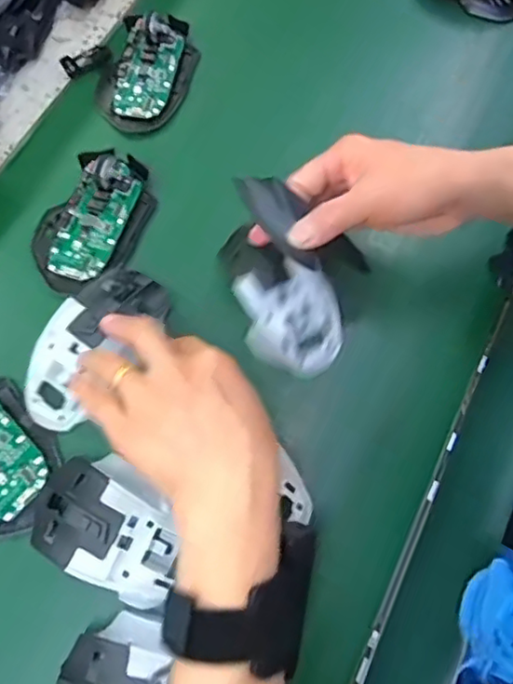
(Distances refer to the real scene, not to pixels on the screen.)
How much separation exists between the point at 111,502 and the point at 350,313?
0.732 ft

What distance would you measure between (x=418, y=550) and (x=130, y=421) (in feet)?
0.685

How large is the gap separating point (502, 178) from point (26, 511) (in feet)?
1.183

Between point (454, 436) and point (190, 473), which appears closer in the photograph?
point (190, 473)

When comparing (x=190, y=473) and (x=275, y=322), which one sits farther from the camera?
(x=275, y=322)

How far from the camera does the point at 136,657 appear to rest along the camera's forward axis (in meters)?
0.369

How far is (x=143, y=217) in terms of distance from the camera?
45.9 centimetres

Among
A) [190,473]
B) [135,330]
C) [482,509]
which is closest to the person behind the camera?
[190,473]

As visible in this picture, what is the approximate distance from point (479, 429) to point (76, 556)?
26.4 cm

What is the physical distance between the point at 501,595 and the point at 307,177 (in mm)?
246

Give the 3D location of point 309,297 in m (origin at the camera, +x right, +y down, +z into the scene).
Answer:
(0.039, -0.035, 0.406)

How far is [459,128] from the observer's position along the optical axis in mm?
576

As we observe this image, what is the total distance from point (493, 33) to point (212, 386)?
0.442 meters

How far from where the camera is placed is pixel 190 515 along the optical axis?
0.294 meters

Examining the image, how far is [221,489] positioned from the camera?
0.968ft

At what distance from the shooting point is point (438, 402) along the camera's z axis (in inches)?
18.62

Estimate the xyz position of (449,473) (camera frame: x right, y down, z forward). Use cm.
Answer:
(13.3, 8.4, 40.9)

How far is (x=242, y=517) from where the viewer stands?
0.288m

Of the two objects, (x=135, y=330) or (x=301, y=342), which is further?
(x=301, y=342)

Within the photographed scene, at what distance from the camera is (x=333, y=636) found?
0.424m

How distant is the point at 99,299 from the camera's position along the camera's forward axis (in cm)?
41.3

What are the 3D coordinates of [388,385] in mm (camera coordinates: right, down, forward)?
(110, 31, 480)

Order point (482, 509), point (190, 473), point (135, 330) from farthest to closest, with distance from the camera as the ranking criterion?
point (482, 509) > point (135, 330) > point (190, 473)
